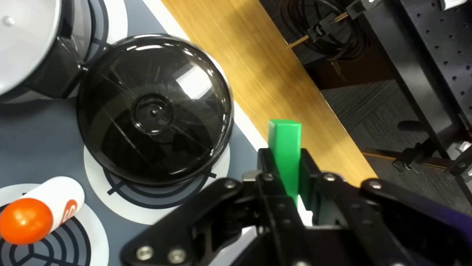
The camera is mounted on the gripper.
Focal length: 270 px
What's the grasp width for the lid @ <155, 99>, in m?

0.118m

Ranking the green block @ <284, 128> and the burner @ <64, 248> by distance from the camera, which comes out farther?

the burner

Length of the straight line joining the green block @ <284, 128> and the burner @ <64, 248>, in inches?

8.1in

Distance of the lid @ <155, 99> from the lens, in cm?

20.3cm

